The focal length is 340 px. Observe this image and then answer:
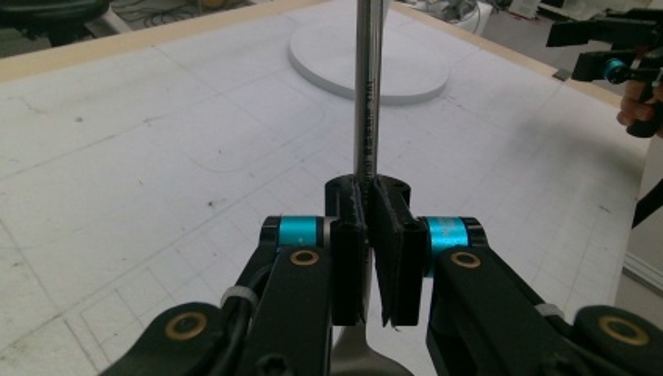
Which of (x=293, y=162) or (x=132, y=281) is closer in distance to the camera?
(x=132, y=281)

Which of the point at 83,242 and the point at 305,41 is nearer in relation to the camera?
the point at 83,242

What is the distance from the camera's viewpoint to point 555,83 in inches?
19.04

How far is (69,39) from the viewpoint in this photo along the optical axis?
945mm

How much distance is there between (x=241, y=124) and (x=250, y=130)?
1.3cm

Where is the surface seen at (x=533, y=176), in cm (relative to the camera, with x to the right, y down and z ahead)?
(19.6, -1.1, 32.8)

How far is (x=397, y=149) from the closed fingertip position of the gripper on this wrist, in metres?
0.22

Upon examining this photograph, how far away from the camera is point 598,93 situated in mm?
488

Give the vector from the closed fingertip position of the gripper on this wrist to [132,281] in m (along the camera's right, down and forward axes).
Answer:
(-0.130, 0.049, 0.090)

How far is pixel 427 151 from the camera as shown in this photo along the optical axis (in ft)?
1.08

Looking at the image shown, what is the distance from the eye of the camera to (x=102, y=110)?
12.04 inches

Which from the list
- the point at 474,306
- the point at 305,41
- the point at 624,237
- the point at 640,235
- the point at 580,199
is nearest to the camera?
the point at 474,306

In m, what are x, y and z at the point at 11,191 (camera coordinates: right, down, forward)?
(-0.222, 0.003, 0.234)

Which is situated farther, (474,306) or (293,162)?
(293,162)

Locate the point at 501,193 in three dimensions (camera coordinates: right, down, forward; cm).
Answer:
(15.2, 0.5, 30.3)

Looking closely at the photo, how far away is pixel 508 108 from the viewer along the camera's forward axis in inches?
16.16

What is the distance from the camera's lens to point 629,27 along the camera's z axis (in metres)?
0.32

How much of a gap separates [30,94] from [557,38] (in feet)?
1.70

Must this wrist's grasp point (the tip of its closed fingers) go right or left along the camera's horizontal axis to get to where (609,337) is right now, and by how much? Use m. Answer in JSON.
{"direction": "right", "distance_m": 0.032}

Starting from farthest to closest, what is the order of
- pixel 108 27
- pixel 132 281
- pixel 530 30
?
pixel 530 30 → pixel 108 27 → pixel 132 281

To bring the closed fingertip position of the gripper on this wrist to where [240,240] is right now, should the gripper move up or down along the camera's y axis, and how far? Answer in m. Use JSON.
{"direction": "down", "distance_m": 0.029}

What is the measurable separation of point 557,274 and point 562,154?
169 mm

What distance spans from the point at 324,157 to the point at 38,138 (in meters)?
0.23

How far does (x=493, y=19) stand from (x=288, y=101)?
2.97 metres

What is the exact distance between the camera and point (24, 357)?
17.0 cm

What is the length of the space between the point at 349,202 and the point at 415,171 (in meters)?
0.23

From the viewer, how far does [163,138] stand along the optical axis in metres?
0.29
